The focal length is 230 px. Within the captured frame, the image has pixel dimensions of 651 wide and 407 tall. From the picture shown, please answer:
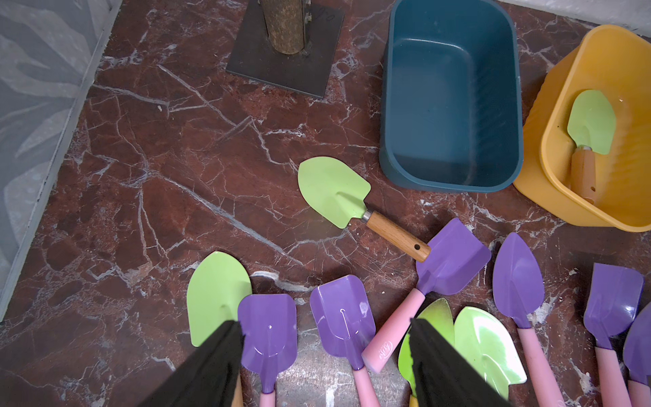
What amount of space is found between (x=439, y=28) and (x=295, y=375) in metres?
0.484

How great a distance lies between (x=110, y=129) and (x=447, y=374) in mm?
424

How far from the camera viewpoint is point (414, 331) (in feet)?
0.292

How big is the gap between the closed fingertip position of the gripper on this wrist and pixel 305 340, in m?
0.217

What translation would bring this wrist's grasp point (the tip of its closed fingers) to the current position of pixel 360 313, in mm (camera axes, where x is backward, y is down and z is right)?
(-176, 74, 44)

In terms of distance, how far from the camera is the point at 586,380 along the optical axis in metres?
0.295

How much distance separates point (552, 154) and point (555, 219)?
0.090 metres

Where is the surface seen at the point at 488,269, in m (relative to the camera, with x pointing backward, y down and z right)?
(-0.309, 0.085, 0.224)

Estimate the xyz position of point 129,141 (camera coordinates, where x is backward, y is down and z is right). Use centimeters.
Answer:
(-30.4, -7.6, -26.0)

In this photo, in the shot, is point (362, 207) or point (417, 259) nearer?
point (417, 259)

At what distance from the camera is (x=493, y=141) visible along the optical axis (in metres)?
0.302

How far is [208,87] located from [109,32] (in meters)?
0.164

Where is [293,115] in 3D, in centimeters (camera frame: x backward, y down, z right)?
(-32.5, -11.7, -4.4)

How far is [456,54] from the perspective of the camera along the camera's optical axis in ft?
1.157

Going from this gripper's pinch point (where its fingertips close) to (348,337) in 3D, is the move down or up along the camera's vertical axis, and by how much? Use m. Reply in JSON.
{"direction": "down", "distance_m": 0.101}

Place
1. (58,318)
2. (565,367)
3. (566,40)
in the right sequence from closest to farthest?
(58,318) < (565,367) < (566,40)

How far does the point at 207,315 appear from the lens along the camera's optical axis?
10.61 inches

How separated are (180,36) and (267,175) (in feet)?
0.774

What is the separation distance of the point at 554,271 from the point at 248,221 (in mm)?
425

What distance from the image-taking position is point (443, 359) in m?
0.070

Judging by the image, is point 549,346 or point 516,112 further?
point 549,346

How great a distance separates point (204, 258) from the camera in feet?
0.943

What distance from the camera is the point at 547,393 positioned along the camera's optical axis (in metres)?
0.261

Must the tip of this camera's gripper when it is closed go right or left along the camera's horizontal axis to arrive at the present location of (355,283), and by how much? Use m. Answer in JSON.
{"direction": "right", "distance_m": 0.037}

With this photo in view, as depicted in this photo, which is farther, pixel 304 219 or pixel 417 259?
pixel 304 219

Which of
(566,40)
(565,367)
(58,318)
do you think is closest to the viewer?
(58,318)

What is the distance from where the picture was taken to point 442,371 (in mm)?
68
